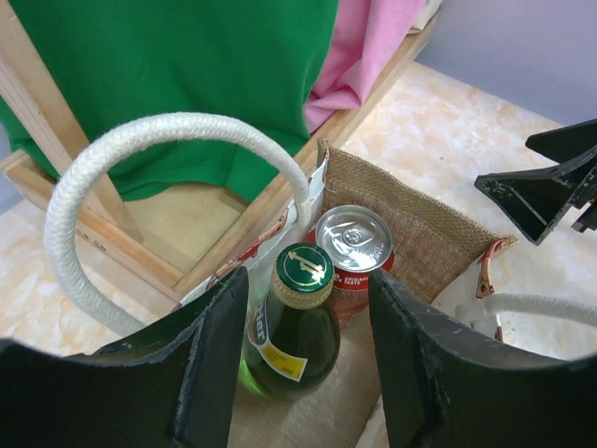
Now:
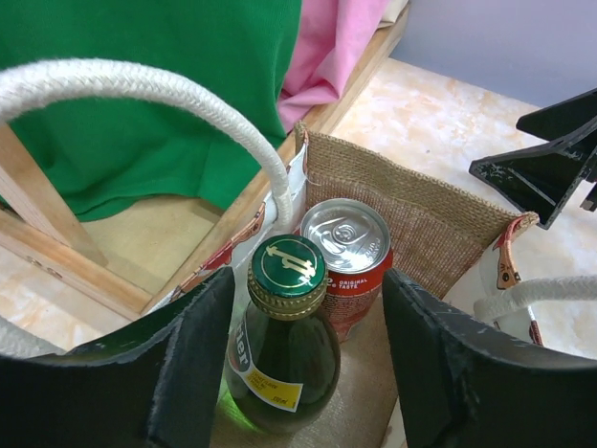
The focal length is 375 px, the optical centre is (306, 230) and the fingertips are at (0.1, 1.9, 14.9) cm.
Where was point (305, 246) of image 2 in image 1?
[318, 253]
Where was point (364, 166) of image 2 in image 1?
[375, 180]
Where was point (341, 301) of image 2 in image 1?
[345, 293]
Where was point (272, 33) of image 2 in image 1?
[305, 52]
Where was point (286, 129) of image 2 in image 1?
[310, 130]
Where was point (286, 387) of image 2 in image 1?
[293, 360]
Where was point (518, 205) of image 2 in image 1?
[514, 220]
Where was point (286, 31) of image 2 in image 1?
[318, 49]
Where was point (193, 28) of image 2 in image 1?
[235, 42]
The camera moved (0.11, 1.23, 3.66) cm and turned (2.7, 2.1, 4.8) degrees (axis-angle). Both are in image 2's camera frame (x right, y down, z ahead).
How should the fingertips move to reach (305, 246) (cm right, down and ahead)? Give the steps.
In image 1: (318, 253)
Lens distortion: small
With the camera's turn undone = (318, 253) rotated by (-2.7, -2.1, -4.8) degrees = (307, 270)
Shift in y = 270 - 246 = 24 px
Pixels from centre = 270 - 230 = 40 px
Depth = (focal length × move down - pixels from centre × move ahead) / shift = (375 × 1.23 - 40 × 3.66) / 24 = (461.25 - 146.4) / 24 = 314.85 / 24 = 13.1 cm
Right of the camera = (x - centre x) × depth / focal length = (305 - 306) × 13.1 / 375 = 0.0 cm
Down from the camera = (y - centre y) × depth / focal length = (246 - 230) × 13.1 / 375 = 0.6 cm
Offset = (right, down, depth) - fingertips = (0.0, 0.6, 13.1) - (0.1, 1.9, 14.9) = (-0.1, -1.3, -1.8) cm
Between the fingers? no
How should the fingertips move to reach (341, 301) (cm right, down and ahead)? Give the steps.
In image 1: (345, 293)
Lens distortion: small
With the camera's turn undone = (345, 293) rotated by (-2.7, -2.1, -4.8) degrees = (337, 308)
Shift in y = 308 - 301 = 7 px, too small to triangulate
Estimated depth ≈ 21.9 cm
Right of the camera = (x - centre x) × depth / focal length = (341 - 306) × 21.9 / 375 = 2.0 cm
Down from the camera = (y - centre y) × depth / focal length = (301 - 230) × 21.9 / 375 = 4.1 cm
Offset = (right, down, depth) - fingertips = (2.0, 4.1, 21.9) - (0.1, 1.9, 14.9) = (1.9, 2.2, 7.0) cm
Between the fingers? no
